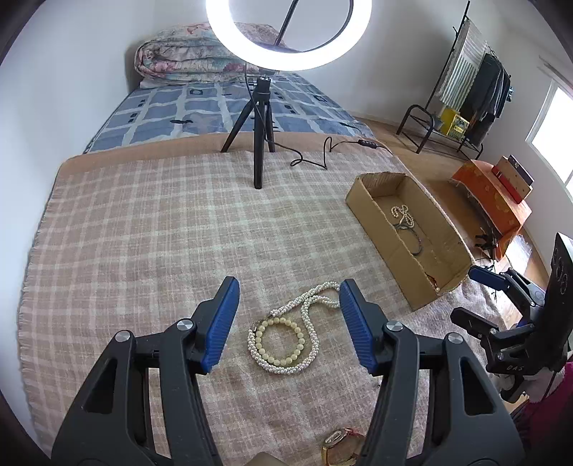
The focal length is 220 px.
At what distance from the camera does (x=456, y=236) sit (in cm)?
35.3

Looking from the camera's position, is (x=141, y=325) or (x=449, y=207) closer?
(x=141, y=325)

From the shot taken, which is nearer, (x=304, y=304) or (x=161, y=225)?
(x=304, y=304)

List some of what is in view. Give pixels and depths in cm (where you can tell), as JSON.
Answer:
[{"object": "gold watch", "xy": [338, 447]}, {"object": "cream bead bracelet", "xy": [281, 340]}, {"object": "white pearl necklace", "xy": [306, 312]}, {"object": "plaid blanket", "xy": [150, 229], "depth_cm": 29.4}]

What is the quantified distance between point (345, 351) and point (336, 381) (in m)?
0.043

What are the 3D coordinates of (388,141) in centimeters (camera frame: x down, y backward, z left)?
(-71.3, -161.8, -84.4)

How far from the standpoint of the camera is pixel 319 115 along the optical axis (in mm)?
775

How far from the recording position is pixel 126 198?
12.47 inches

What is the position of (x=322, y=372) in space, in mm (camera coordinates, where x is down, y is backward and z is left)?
(176, -222, -42)

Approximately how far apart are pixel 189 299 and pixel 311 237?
207 mm

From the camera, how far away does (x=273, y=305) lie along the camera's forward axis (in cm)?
26.9

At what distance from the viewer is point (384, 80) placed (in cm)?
154.2

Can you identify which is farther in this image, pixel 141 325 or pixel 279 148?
pixel 279 148

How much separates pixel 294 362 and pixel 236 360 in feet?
0.223

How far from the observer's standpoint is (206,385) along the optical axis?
18.6 centimetres

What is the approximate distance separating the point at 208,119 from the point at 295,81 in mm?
838

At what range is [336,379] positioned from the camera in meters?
0.219

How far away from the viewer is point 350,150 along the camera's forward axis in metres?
0.584
